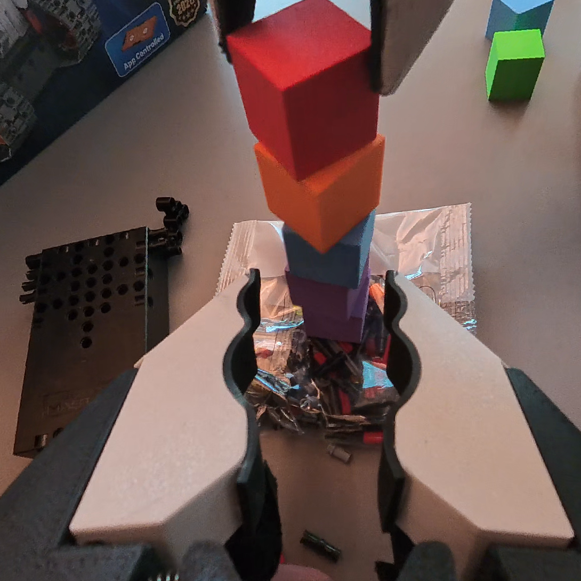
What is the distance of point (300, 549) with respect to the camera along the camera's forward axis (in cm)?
16.2

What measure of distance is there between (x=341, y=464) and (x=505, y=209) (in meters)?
0.15

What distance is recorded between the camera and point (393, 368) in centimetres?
10.6

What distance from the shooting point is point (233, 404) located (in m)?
0.08

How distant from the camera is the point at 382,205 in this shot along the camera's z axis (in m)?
0.24

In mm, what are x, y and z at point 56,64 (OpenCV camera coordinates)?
(-142, -138, 290)

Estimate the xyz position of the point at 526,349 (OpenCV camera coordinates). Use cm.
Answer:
(10.7, 2.7, 18.3)

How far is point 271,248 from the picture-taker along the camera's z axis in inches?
9.15

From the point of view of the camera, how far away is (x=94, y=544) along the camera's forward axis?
0.201 feet

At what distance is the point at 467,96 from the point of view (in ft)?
0.87

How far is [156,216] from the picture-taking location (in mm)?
265

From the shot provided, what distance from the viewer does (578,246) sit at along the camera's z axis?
0.20m

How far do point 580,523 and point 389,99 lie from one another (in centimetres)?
26.9

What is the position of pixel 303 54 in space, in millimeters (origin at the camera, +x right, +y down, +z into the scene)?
(4, -48, 93)
